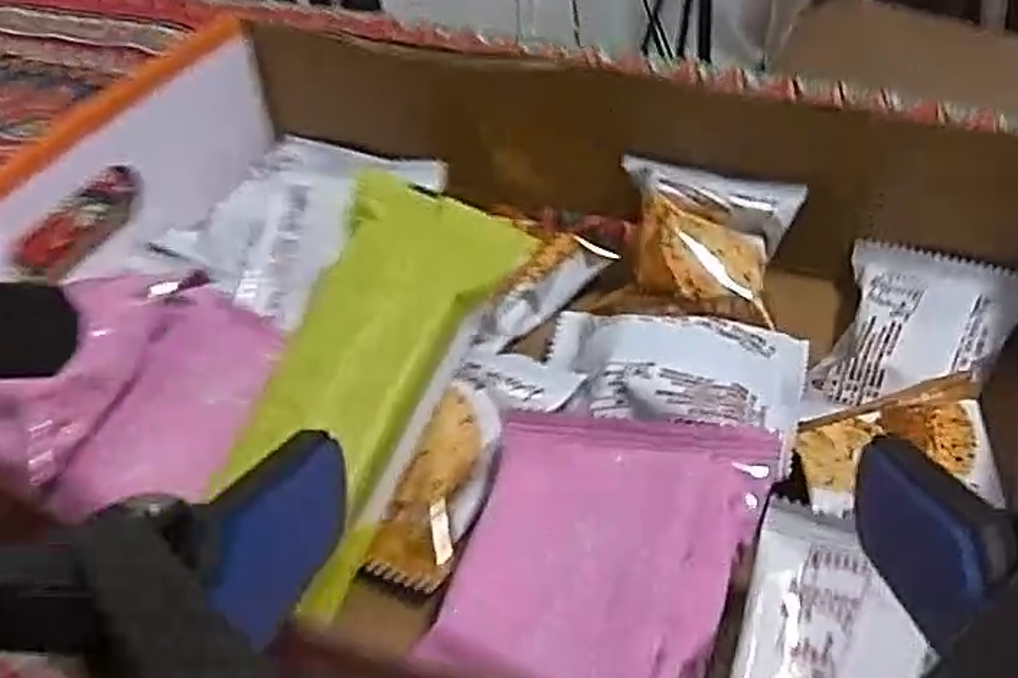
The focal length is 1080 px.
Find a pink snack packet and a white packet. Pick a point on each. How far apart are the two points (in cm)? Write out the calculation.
Pink snack packet: at (589, 593), depth ≈ 23.0 cm
White packet: at (710, 371), depth ≈ 28.5 cm
Gap across the image ≈ 5.3 cm
Depth gap = 28.5 − 23.0 = 5.5 cm
Distance = √(gap across the image² + depth gap²) = √(5.3² + 5.5²) = 7.6 cm
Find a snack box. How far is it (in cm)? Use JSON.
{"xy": [532, 130], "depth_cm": 37.4}
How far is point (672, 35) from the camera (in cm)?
183.6
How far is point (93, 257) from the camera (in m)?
0.34
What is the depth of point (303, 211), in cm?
36.4
